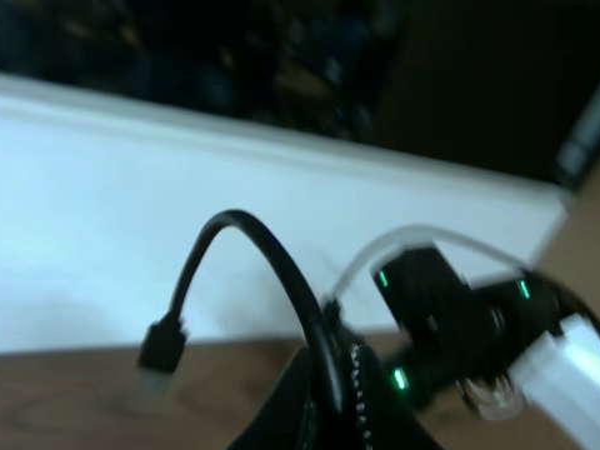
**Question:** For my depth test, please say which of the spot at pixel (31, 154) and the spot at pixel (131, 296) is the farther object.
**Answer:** The spot at pixel (131, 296).

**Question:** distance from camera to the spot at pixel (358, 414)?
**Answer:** 6.5 centimeters.

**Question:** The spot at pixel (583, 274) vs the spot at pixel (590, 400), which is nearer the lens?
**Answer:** The spot at pixel (590, 400).

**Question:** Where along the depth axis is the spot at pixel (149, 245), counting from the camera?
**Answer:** 57.5 centimeters.

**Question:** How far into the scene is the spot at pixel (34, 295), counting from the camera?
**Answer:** 56.2 centimeters.

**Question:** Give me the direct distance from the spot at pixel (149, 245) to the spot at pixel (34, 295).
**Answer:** 15.8 centimeters.

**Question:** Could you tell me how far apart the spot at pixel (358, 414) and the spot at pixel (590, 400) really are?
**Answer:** 25.0 centimeters.

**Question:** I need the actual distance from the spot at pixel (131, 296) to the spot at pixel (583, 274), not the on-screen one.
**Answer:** 88.7 centimeters.

